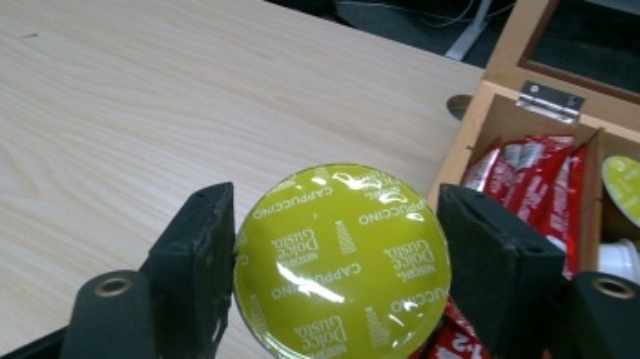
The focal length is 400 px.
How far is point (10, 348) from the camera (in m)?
0.210
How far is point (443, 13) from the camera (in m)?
1.958
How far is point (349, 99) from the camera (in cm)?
38.1
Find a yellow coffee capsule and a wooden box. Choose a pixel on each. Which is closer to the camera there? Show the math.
Yellow coffee capsule: pixel (341, 272), depth ≈ 8.0 cm
Wooden box: pixel (626, 124), depth ≈ 25.3 cm
Compare the depths: 8.0 < 25.3
Closer to the camera: yellow coffee capsule
